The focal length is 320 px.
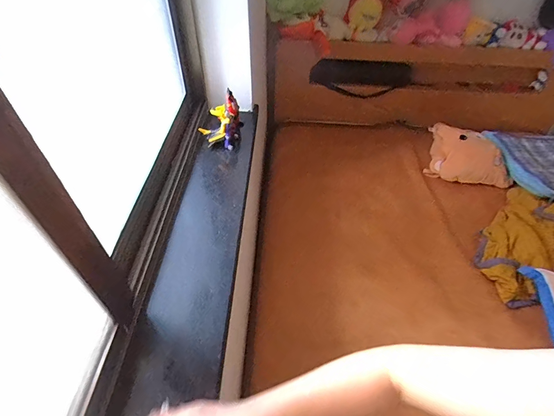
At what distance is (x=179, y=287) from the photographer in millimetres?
655

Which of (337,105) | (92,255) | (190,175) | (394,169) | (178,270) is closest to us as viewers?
(92,255)

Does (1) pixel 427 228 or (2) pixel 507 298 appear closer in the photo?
(2) pixel 507 298

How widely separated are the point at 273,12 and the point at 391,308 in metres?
1.311

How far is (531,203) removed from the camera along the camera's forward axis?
50.92 inches

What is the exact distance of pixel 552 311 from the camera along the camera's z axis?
98.7cm

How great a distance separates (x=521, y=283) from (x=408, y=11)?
1253 millimetres

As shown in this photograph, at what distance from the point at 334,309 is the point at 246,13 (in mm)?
898

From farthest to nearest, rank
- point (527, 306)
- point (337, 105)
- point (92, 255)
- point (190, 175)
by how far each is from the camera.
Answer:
1. point (337, 105)
2. point (527, 306)
3. point (190, 175)
4. point (92, 255)

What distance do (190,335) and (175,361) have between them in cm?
4.7

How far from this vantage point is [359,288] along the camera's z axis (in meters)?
1.076

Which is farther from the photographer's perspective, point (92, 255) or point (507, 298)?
point (507, 298)

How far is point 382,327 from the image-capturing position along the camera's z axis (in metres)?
1.002

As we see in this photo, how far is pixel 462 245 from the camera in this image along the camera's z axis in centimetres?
120.6

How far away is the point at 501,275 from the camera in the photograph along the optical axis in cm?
110.0

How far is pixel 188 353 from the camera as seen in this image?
0.562 meters

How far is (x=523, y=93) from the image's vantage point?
1702 mm

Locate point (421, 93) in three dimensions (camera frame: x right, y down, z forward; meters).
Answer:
(0.802, -0.634, 1.792)

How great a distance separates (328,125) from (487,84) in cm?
84.5

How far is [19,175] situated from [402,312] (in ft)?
3.438

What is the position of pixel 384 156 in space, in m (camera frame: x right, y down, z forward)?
(0.500, -0.238, 1.494)

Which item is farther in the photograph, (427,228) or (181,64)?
(427,228)

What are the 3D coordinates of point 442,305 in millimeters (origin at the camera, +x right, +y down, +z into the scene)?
(550, 323, 1065)
